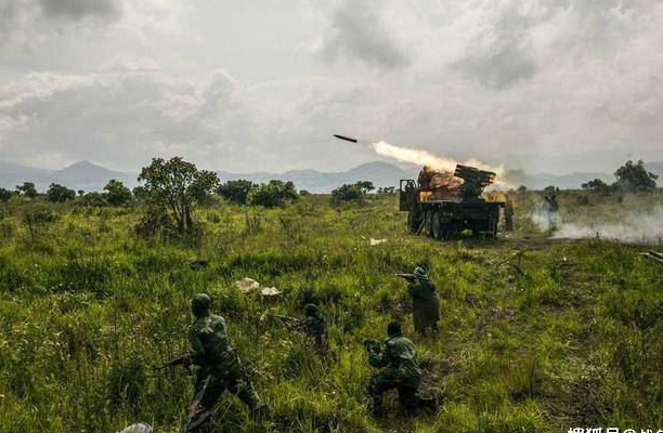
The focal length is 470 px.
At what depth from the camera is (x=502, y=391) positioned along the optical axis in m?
6.57

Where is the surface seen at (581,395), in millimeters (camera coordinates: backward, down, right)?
(-6524, 2467, 3435)

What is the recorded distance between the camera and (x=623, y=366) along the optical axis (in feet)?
22.6

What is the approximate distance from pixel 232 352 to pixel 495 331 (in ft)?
17.8

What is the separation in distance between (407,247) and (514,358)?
6.71m

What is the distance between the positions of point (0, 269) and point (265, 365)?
7.67 meters

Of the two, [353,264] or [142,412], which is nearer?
[142,412]

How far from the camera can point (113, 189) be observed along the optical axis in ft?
106

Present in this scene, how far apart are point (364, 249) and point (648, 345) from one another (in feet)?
24.4

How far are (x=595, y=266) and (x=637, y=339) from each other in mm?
4480

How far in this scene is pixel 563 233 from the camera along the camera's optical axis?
18.8m

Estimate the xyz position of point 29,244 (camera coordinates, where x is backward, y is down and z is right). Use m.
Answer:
(-12.26, 0.73, -7.98)

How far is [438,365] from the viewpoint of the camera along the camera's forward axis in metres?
7.88

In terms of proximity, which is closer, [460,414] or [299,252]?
[460,414]

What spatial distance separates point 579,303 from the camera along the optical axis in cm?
1021

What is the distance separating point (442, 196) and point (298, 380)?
45.9 feet

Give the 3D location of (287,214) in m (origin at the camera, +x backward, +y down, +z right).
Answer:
(-26.61, -0.09, -2.51)

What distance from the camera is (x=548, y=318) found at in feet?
31.1

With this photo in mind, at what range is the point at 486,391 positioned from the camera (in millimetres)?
6615

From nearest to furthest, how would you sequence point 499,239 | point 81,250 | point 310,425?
point 310,425 → point 81,250 → point 499,239

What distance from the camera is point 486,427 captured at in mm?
5619

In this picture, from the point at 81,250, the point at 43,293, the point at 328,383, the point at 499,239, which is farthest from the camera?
the point at 499,239

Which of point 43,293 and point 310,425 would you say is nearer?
point 310,425
